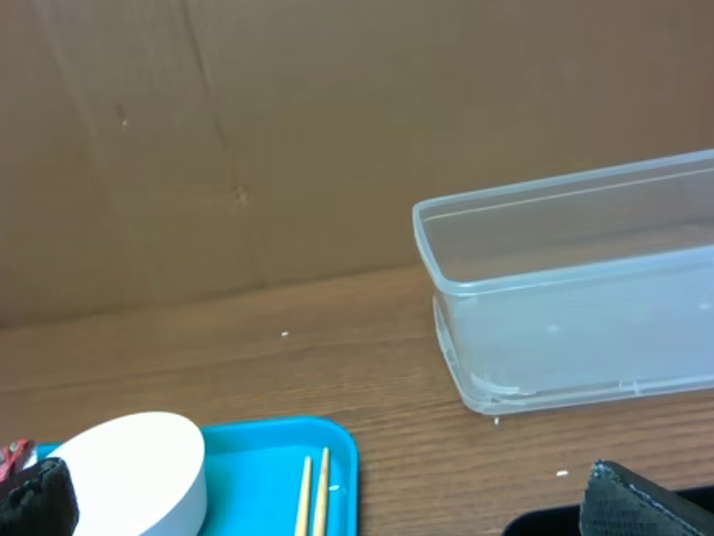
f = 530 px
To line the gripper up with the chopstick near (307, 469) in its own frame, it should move 1.4cm left and 18.3cm down.
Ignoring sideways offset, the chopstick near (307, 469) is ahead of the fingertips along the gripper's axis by 20.2cm.
